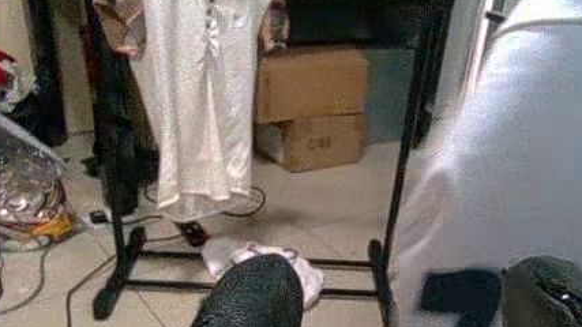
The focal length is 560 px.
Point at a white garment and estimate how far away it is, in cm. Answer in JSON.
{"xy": [194, 68], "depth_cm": 118.2}
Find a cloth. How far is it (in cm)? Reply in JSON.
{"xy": [224, 252], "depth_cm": 155.0}
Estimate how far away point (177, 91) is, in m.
1.18
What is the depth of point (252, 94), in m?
1.30
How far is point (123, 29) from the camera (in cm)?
105.5
